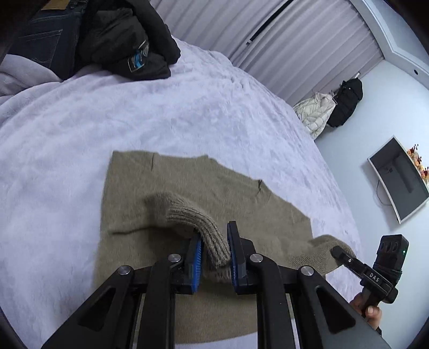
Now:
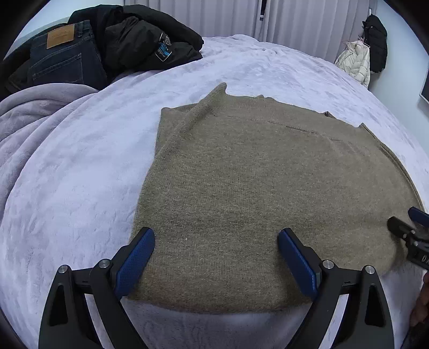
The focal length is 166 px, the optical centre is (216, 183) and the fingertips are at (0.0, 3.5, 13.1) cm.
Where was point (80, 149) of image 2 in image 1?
[30, 177]
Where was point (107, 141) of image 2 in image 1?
[57, 177]
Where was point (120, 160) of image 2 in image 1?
[70, 210]
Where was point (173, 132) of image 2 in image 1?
[119, 192]
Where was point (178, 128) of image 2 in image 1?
[124, 189]
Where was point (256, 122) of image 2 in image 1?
[191, 193]
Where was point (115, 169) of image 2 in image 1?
[65, 221]
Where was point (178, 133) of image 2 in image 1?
[123, 197]
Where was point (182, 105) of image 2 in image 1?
[131, 150]
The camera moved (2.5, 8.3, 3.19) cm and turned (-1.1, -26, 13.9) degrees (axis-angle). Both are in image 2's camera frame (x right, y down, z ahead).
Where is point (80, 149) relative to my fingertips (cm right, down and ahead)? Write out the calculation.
Same point in image 1: (30, 177)
Lens distortion: too large to triangulate
Estimated depth ≈ 16.6 cm
Right of the camera ≈ -18.5 cm
Down from the camera ≈ -4.5 cm
Offset = (right, down, depth) − fingertips = (-18.5, -4.5, 16.6) − (0.0, 3.5, 13.1) = (-18.5, -8.0, 3.5) cm
Is that point where the fingertips would close? no
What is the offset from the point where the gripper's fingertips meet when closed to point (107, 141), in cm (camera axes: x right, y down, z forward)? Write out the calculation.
Same point in image 1: (57, 177)
Lens distortion: too large to triangulate
Estimated depth ≈ 17.7 cm
Right of the camera ≈ -14.1 cm
Down from the camera ≈ -5.4 cm
Offset = (right, down, depth) − fingertips = (-14.1, -5.4, 17.7) − (0.0, 3.5, 13.1) = (-14.1, -8.9, 4.6) cm
Is that point where the fingertips would close? no
